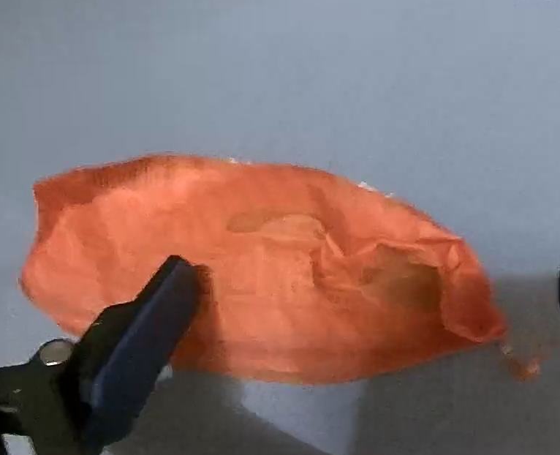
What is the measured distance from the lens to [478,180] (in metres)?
0.14

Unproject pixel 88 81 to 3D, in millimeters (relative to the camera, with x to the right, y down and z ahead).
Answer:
(-81, -55, 168)

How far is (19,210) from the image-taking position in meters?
0.14

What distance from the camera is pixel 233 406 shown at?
0.377 feet

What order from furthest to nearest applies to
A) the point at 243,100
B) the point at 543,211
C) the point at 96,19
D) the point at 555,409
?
the point at 96,19 → the point at 243,100 → the point at 543,211 → the point at 555,409

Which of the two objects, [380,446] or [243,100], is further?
[243,100]

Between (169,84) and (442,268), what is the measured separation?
0.385ft

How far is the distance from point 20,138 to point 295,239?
12.3 cm

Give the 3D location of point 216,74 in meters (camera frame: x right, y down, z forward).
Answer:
(-0.025, -0.056, 0.163)

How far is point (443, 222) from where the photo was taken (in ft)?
0.43

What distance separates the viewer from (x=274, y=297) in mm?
117

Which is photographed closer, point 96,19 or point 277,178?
point 277,178

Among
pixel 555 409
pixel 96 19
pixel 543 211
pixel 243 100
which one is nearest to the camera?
pixel 555 409

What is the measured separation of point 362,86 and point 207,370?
10.9 cm

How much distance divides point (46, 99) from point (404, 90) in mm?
146

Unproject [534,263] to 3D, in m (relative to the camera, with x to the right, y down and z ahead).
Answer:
(0.075, 0.014, 0.121)

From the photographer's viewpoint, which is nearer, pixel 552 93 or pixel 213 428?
pixel 213 428

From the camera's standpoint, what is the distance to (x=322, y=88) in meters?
0.16

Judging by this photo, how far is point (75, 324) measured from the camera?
0.13m

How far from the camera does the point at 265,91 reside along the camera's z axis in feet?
0.52

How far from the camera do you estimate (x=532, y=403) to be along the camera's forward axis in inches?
4.15

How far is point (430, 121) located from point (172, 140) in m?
0.09
